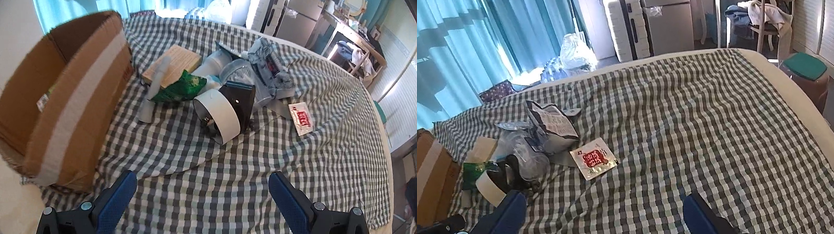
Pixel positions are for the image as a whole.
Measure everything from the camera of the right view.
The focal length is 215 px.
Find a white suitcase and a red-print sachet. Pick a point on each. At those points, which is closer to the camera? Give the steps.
White suitcase: at (626, 23), depth: about 152.3 cm
Red-print sachet: at (593, 160), depth: about 36.1 cm
Compare the depths: 36.1 < 152.3
Answer: red-print sachet
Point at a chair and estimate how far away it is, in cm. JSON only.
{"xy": [761, 20], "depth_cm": 101.0}
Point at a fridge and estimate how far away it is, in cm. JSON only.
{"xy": [666, 9], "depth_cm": 144.7}
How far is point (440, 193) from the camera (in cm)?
35.1
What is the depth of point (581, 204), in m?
0.31
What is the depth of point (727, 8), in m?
1.32
